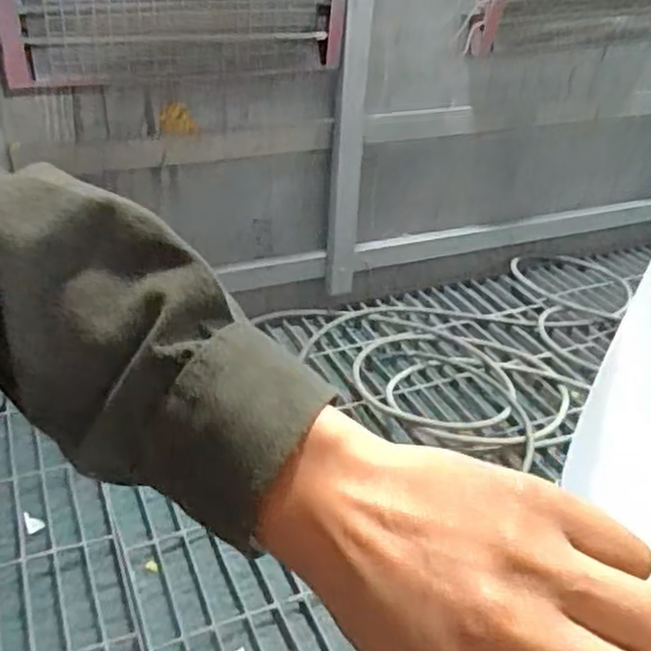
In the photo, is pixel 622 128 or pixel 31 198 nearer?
pixel 31 198

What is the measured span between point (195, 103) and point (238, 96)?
0.087 meters

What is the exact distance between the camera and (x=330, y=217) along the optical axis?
1682mm

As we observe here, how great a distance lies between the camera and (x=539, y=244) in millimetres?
2019

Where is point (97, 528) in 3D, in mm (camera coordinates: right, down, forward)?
(-381, 336, 1156)

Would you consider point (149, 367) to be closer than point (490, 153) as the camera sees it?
Yes

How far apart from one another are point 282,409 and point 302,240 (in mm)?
1457

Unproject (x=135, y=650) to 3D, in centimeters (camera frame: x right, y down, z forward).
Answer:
(-26.9, 45.7, 98.6)

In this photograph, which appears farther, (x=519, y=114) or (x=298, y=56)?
(x=519, y=114)

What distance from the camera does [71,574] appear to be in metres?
1.089

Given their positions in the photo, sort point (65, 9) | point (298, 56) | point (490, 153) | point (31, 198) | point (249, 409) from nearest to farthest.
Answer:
1. point (249, 409)
2. point (31, 198)
3. point (65, 9)
4. point (298, 56)
5. point (490, 153)

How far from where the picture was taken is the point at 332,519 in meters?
0.230

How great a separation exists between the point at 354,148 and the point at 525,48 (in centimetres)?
49.6

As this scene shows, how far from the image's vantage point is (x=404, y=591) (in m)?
0.206

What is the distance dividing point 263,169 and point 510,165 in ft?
2.418

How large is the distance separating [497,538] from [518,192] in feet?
6.039

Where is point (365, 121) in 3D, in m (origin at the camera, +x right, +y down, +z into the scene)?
(0.092, -0.472, 1.573)

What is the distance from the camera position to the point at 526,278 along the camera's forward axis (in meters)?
2.008

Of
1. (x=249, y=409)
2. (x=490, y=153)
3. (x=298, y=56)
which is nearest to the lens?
(x=249, y=409)

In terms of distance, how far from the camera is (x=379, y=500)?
22.9 cm

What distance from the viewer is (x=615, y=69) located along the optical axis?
5.842 ft

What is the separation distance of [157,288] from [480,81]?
158.1 cm

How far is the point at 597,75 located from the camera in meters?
1.782
